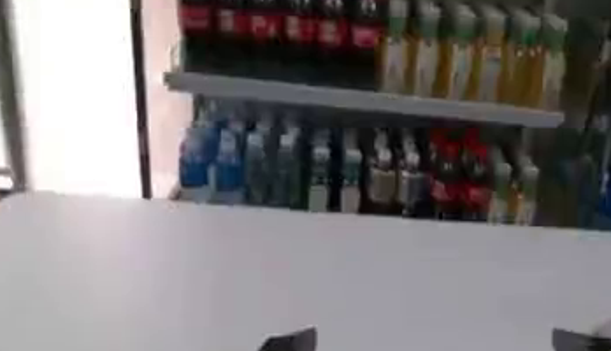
Taking depth into account, what's the distance between the spot at pixel (336, 209) and the spot at pixel (4, 71)? Measure in feet. Answer in a sentence.
Answer: Between the spot at pixel (336, 209) and the spot at pixel (4, 71), the distance is 4.0 ft.
I want to know how far the spot at pixel (585, 214) is from the camera. Measure in feet. Answer in a sentence.
Answer: Along the camera's viewing axis, the spot at pixel (585, 214) is 4.1 ft out.
camera to the spot at pixel (139, 23) distance pls
Measure in feet. Answer in a sentence.
Answer: The spot at pixel (139, 23) has a depth from the camera of 3.9 ft.
Tell me the distance from the camera to the spot at pixel (164, 297). Measure in feet. Answer in a sentence.
Answer: The distance between the camera and the spot at pixel (164, 297) comes out to 1.4 ft.
How far is the spot at pixel (4, 71) from me, looking through this camera? Measure in feet. Answer in a sentence.
Answer: The camera is separated from the spot at pixel (4, 71) by 6.6 ft.
For the log: distance between the spot at pixel (164, 297) and the spot at pixel (341, 297)? Measure in feet. Answer in a sentence.
Answer: Between the spot at pixel (164, 297) and the spot at pixel (341, 297), the distance is 0.4 ft.
Tell me the distance from the camera to the spot at pixel (341, 297). Measure in feet. Answer in a sentence.
Answer: The camera sees the spot at pixel (341, 297) at a depth of 1.5 ft.
